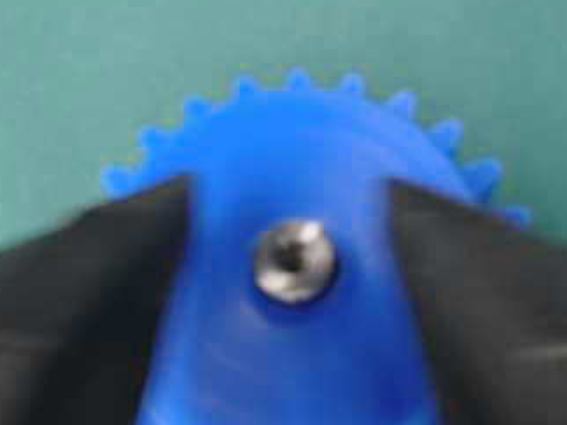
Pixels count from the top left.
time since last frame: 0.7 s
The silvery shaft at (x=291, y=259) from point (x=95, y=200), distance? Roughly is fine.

0.04 m

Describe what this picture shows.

A blurry close-up shows a blue toothed wheel with a round metal piece at its center, between two dark gripper fingers, against a green background.

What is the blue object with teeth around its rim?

A gear

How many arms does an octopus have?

Eight arms

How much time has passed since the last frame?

0.7 s

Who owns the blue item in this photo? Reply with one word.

Unknown

